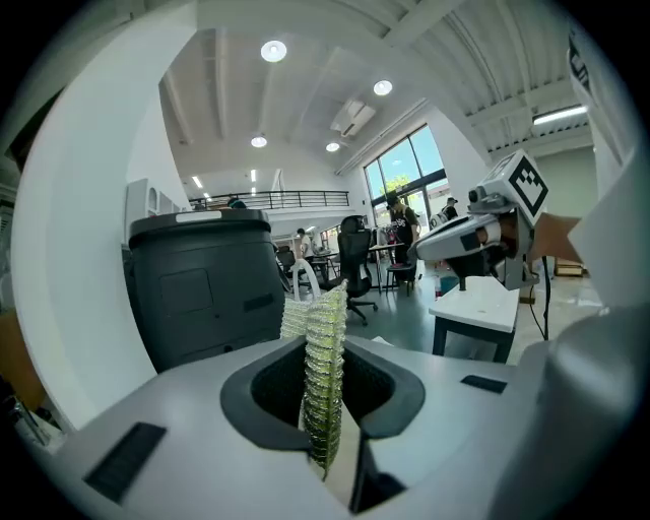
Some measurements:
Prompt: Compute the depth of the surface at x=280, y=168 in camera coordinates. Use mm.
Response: roughly 4878 millimeters

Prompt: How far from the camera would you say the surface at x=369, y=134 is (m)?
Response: roughly 4.18 meters

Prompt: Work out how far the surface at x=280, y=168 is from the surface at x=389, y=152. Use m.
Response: roughly 3.98 meters

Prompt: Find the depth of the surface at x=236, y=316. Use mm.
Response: roughly 428 millimeters

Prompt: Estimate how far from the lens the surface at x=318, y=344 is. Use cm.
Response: roughly 9 centimeters

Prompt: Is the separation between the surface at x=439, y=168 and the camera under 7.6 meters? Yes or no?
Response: yes

